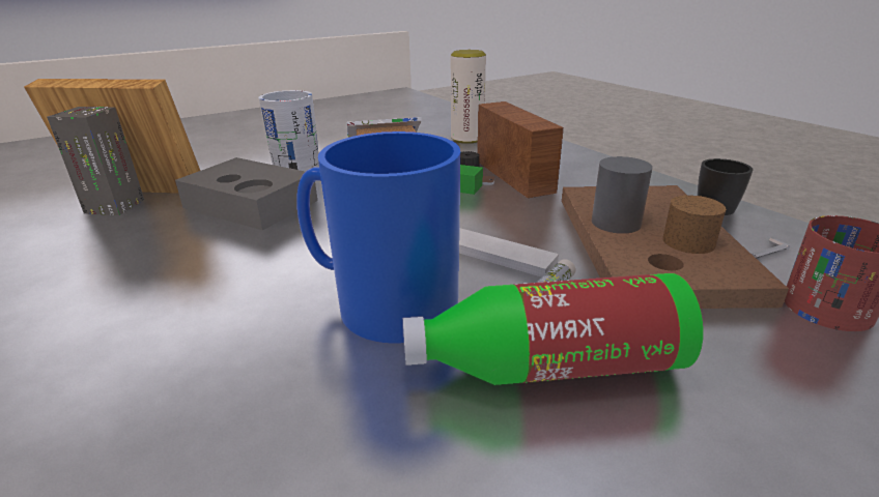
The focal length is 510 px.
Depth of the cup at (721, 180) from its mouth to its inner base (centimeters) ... 4.3
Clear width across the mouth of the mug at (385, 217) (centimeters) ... 9.0
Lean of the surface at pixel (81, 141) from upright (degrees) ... 0
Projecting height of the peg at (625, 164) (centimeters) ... 6.0
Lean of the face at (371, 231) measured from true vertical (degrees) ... 0
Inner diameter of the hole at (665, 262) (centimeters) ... 2.9
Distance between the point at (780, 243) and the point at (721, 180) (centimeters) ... 8.7
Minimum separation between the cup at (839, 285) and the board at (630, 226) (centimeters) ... 0.5
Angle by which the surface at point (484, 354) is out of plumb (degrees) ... 12
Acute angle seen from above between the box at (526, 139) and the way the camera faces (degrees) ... 20
